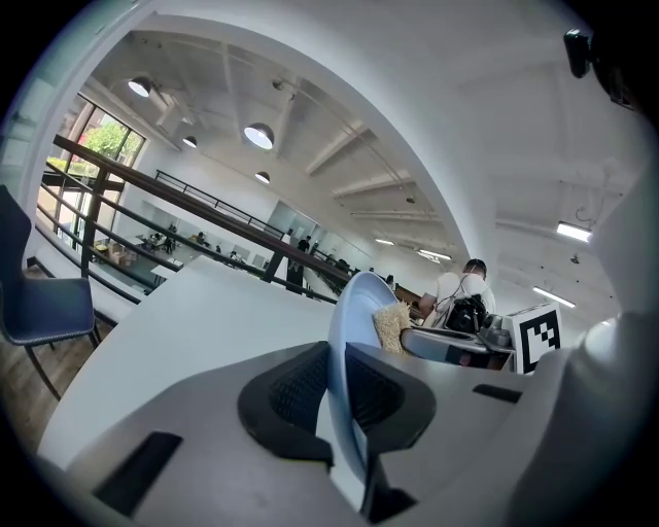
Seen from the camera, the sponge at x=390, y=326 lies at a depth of 19.5 centimetres.
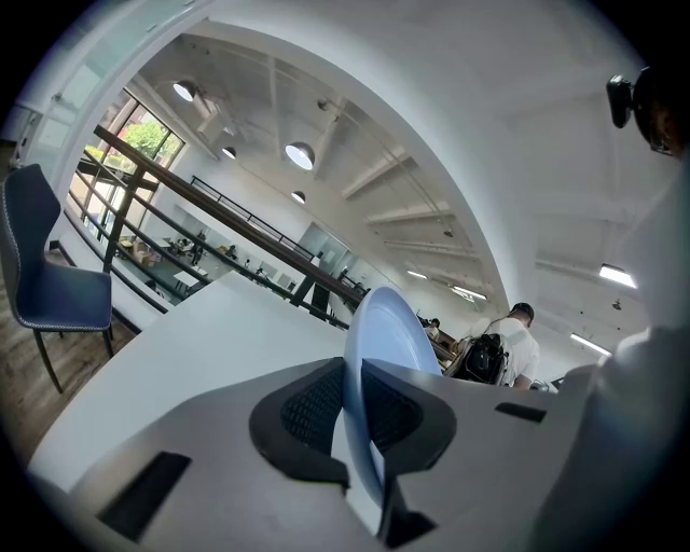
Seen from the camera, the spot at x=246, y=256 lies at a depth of 623.6 centimetres.
